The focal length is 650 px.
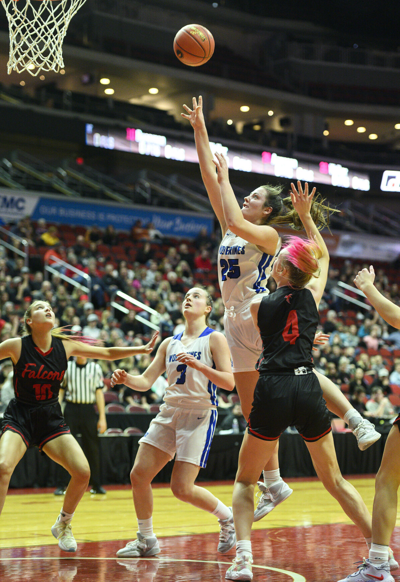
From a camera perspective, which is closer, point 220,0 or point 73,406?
point 73,406

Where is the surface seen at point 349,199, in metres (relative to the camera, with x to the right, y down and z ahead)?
(6.87, -4.21, 29.94)

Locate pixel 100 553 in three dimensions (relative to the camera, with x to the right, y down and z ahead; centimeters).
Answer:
(-72, 190, 472)

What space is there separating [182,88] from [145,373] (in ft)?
76.1

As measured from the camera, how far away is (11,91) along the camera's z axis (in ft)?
71.1

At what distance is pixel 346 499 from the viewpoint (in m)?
3.84

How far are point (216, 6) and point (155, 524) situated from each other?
25.6m

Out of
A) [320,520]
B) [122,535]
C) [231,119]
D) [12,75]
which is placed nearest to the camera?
[122,535]

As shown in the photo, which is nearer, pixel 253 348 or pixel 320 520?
pixel 253 348

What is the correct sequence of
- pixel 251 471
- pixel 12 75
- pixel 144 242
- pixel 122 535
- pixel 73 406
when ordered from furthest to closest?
pixel 12 75, pixel 144 242, pixel 73 406, pixel 122 535, pixel 251 471

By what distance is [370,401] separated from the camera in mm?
13188

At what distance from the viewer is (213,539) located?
17.6 feet

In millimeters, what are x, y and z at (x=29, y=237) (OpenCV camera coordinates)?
(-4363, -1370, 16703)

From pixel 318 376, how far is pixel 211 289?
1172cm

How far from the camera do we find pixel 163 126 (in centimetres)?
2448

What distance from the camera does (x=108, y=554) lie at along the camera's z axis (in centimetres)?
471

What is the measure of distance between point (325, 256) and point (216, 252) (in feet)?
55.7

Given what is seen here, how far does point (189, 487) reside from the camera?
4578 millimetres

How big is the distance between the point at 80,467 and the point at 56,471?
4.99 metres

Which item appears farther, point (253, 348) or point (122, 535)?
point (122, 535)

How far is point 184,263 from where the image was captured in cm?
1783

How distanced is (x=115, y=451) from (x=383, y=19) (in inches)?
1048

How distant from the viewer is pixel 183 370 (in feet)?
15.7
